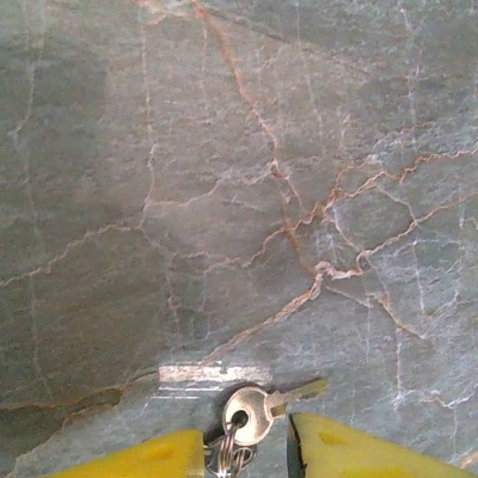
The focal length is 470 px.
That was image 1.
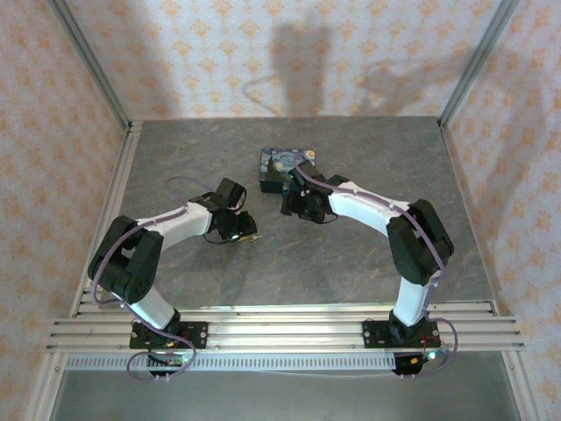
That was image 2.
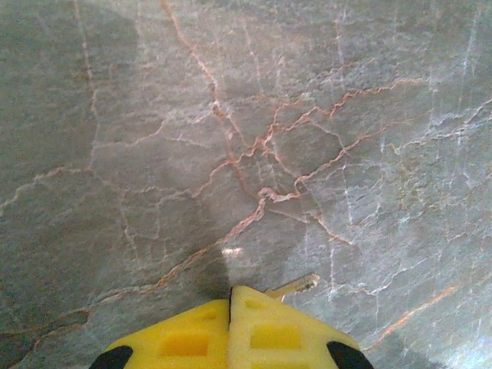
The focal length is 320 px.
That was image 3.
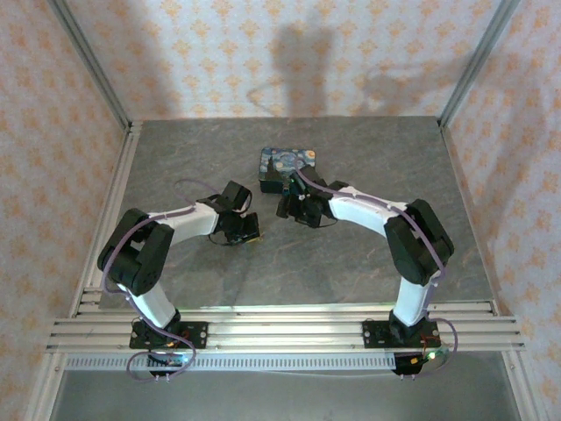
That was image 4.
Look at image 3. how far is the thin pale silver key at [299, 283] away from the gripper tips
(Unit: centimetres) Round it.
3
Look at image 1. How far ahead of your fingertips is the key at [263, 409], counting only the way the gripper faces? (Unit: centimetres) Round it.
2
